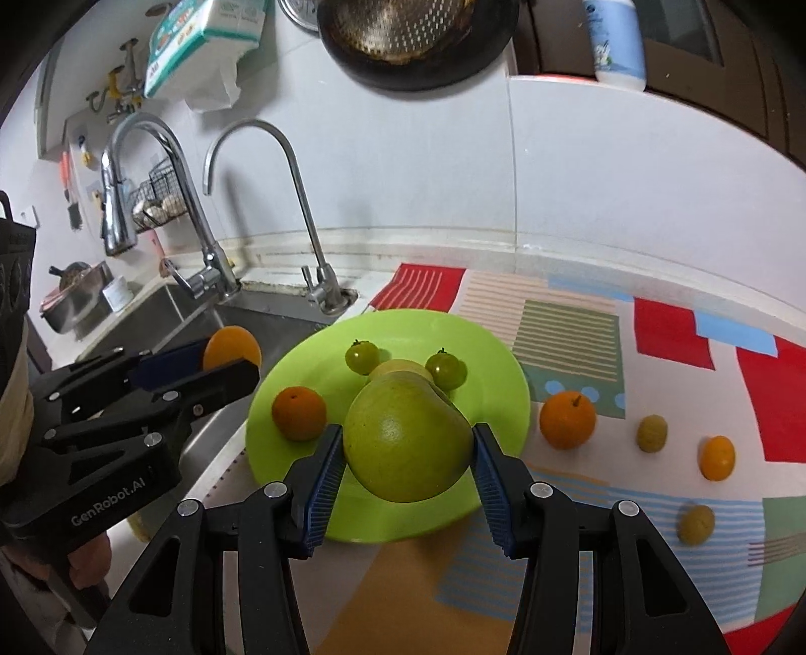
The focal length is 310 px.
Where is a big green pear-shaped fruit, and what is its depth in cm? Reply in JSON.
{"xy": [406, 444], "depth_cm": 9.5}
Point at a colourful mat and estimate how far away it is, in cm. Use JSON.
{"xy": [670, 343], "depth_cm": 23.5}
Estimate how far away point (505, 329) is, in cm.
29.6
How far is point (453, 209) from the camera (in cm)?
34.9
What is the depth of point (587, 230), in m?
0.289
